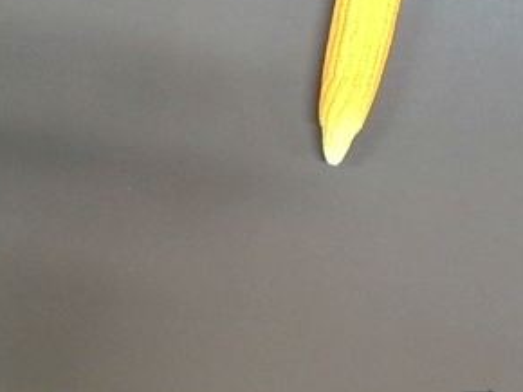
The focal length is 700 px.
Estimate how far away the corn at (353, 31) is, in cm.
52.5
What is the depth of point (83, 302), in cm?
62.2
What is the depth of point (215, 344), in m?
0.628
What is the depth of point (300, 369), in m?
0.631
